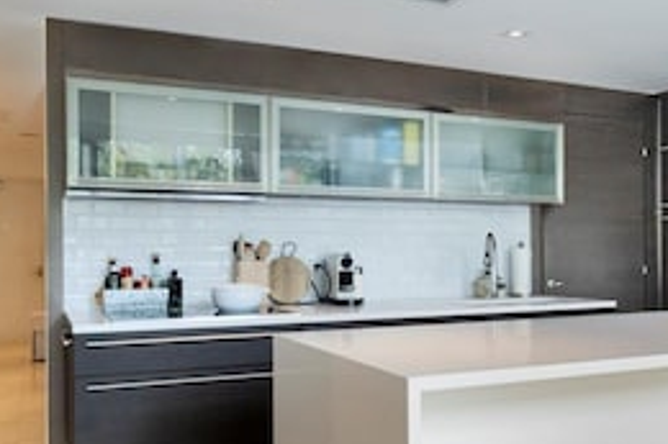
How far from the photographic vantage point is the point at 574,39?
4.31 metres

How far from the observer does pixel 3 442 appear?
5396mm

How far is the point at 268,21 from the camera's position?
414cm

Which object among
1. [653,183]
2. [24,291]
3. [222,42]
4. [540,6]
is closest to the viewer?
[540,6]

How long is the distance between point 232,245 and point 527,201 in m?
1.92

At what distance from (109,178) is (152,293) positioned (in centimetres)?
62

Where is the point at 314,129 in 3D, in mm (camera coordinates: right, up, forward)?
(-86, 511, 4586)

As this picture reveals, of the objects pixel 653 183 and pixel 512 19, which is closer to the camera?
pixel 512 19

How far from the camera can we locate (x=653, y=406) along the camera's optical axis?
2402mm

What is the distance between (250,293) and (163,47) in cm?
135

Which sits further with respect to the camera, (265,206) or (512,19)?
(265,206)

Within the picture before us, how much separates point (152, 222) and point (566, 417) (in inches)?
112

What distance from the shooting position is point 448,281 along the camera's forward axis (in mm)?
5165

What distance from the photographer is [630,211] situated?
18.1 ft

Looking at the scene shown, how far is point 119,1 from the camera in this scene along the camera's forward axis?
3901mm

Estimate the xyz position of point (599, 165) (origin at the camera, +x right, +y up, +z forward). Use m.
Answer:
(1.86, 0.40, 5.43)

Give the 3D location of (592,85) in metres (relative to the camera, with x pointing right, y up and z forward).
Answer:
(1.79, 0.94, 5.40)

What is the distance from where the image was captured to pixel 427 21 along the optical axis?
4061 millimetres

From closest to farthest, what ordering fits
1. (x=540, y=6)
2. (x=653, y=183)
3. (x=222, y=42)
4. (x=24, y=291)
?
(x=540, y=6)
(x=222, y=42)
(x=653, y=183)
(x=24, y=291)

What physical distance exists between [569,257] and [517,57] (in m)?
1.46

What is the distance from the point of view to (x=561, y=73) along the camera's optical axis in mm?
5087

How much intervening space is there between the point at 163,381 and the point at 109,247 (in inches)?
42.7
